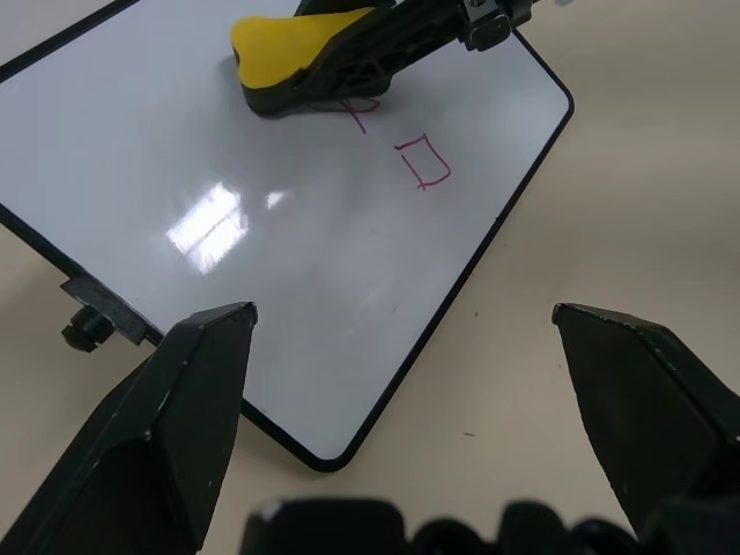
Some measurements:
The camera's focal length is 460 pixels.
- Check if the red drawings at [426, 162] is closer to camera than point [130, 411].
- nope
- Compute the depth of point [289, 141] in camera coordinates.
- 8.0 in
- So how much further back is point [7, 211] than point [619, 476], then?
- 2.7 in
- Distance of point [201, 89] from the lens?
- 7.5 in
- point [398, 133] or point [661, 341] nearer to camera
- point [661, 341]
